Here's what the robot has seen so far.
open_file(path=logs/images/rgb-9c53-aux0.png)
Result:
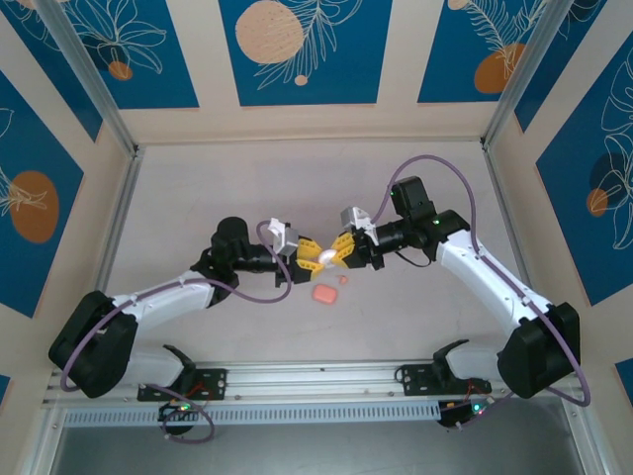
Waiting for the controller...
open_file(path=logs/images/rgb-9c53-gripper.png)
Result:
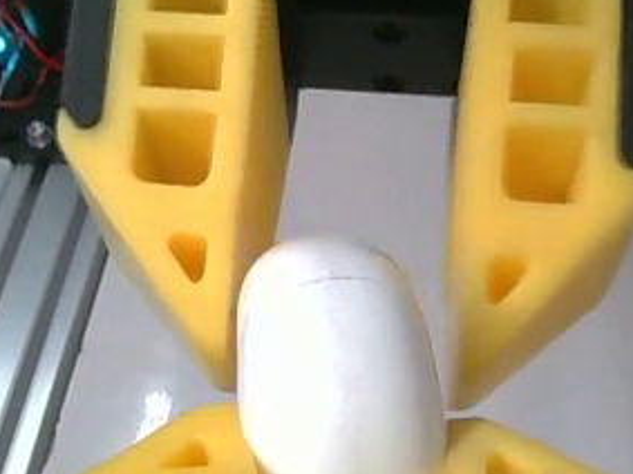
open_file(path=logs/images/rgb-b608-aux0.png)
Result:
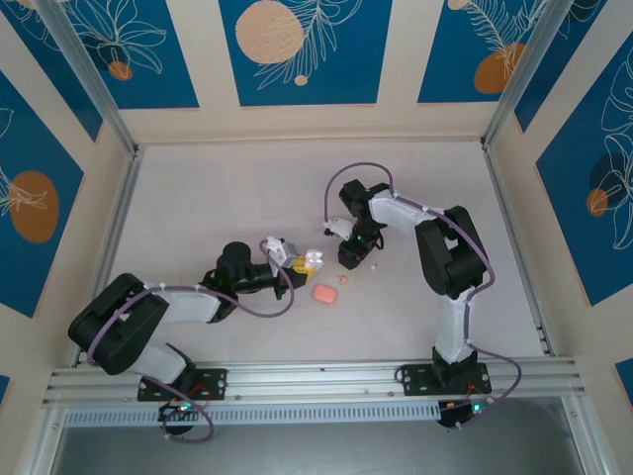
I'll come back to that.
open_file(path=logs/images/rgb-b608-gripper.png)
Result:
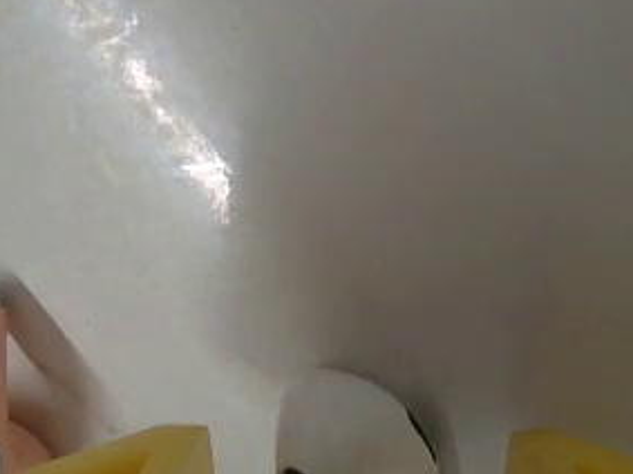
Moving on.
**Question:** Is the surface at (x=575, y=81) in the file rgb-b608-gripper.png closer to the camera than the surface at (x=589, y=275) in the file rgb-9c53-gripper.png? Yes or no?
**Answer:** yes

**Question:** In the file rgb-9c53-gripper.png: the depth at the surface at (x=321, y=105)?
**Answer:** 45.7cm

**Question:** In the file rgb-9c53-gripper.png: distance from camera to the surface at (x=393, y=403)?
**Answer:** 7.9cm

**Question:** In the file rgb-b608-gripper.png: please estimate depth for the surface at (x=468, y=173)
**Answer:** 8.8cm

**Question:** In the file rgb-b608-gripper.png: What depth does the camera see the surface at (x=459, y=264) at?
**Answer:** 9.3cm

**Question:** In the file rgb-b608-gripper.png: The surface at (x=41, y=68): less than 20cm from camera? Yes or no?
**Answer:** yes

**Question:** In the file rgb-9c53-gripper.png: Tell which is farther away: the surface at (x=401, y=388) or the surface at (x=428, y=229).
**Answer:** the surface at (x=428, y=229)

